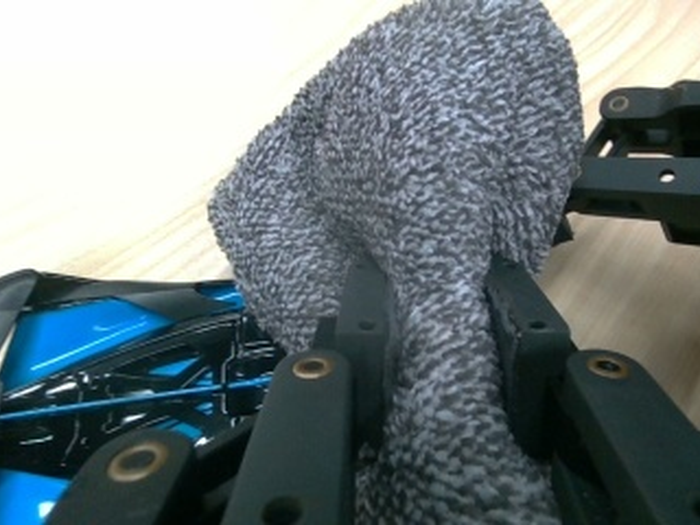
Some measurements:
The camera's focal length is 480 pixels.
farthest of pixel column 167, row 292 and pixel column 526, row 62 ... pixel column 167, row 292
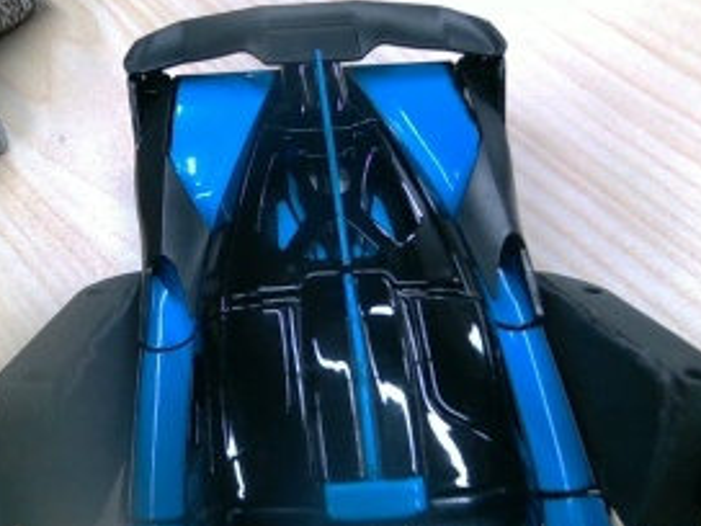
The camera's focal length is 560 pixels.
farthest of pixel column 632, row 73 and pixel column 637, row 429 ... pixel column 632, row 73
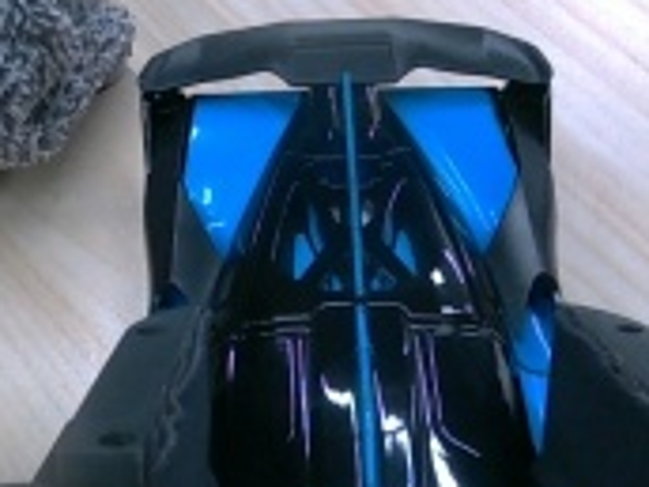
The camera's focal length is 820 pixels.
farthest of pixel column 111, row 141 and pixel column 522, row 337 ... pixel column 111, row 141
